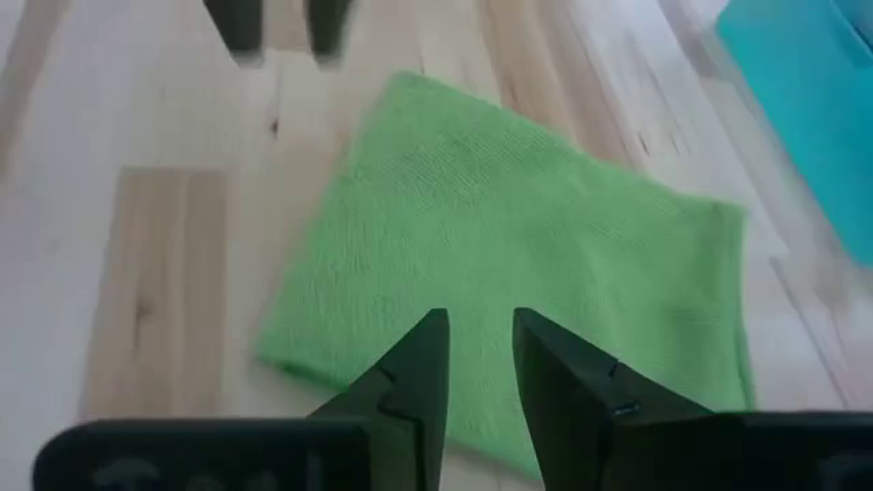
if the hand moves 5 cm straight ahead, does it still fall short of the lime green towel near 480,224 Yes
